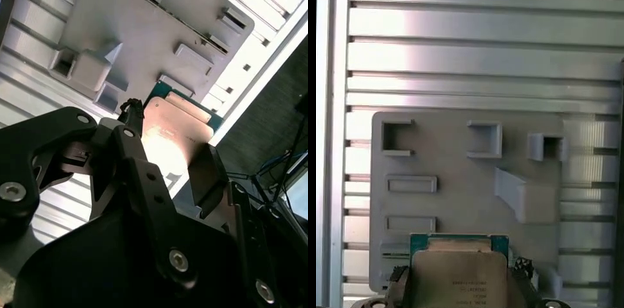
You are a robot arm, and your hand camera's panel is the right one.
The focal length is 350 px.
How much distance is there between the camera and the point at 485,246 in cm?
16.7

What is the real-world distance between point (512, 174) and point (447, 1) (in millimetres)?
212

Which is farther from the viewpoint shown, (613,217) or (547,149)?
(613,217)

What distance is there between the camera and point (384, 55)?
38.5 cm

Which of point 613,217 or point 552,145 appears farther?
point 613,217

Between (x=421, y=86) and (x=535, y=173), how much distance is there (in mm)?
164

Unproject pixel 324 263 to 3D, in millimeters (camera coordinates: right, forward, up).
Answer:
(-171, 392, -128)

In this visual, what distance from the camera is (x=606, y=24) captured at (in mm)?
409

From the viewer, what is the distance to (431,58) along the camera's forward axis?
1.281ft

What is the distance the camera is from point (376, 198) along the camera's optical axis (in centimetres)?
38.5

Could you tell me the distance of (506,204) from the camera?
403 millimetres

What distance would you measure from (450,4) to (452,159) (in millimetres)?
179

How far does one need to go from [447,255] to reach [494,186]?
24.7cm

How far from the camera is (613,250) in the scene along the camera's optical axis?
0.425 m

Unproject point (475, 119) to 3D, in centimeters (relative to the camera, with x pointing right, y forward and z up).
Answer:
(0.6, 39.5, 3.9)

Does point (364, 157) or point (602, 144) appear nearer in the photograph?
point (364, 157)

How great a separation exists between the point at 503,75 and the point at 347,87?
181 millimetres

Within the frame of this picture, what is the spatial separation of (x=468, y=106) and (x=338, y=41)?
0.167 meters

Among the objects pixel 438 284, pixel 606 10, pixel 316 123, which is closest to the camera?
pixel 438 284

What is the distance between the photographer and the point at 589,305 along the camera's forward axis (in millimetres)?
428

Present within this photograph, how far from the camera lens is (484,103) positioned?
40.0 centimetres

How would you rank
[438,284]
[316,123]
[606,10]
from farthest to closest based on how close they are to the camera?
[606,10] → [316,123] → [438,284]

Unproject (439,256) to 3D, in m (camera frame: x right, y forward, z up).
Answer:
(-0.014, 0.155, -0.046)
